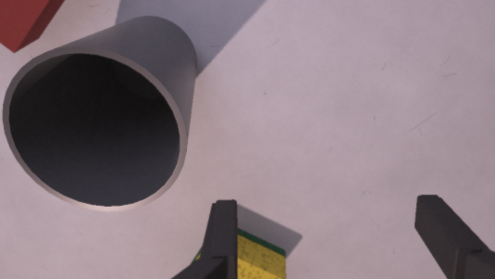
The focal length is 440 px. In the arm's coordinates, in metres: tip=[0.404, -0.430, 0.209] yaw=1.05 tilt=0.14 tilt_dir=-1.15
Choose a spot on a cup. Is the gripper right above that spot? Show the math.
Cup: pixel (105, 114)
Where the gripper would land: (305, 77)
Gap right in the picture ≈ -0.121 m
Gap up in the picture ≈ -0.010 m
Picture right, in the arm's axes = (cos(yaw), sin(yaw)) = (cos(1.05), sin(1.05)) = (0.498, 0.867)
Picture up, in the arm's axes = (-sin(yaw), cos(yaw)) = (-0.867, 0.498)
Move = gap right * picture right + gap up * picture up = -0.121 * (0.498, 0.867) + (-0.010) * (-0.867, 0.498) = (-0.052, -0.110) m
New position = tip + move = (0.404, -0.430) + (-0.052, -0.110) = (0.352, -0.540) m
Distance to move = sqrt((-0.052)^2 + (-0.110)^2) = 0.122 m
Lined up (within 0.02 m)? 0.122 >= 0.02, so no
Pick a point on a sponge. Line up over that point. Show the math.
Sponge: pixel (255, 270)
Where the gripper would land: (305, 77)
Gap right in the picture ≈ -0.033 m
Gap up in the picture ≈ -0.138 m
Picture right, in the arm's axes = (cos(yaw), sin(yaw)) = (cos(1.05), sin(1.05)) = (0.498, 0.867)
Picture up, in the arm's axes = (-sin(yaw), cos(yaw)) = (-0.867, 0.498)
Move = gap right * picture right + gap up * picture up = -0.033 * (0.498, 0.867) + (-0.138) * (-0.867, 0.498) = (0.103, -0.097) m
New position = tip + move = (0.404, -0.430) + (0.103, -0.097) = (0.507, -0.527) m
Distance to move = sqrt(0.103^2 + (-0.097)^2) = 0.141 m
Lined up already (within 0.02 m)? 0.141 >= 0.02, so no
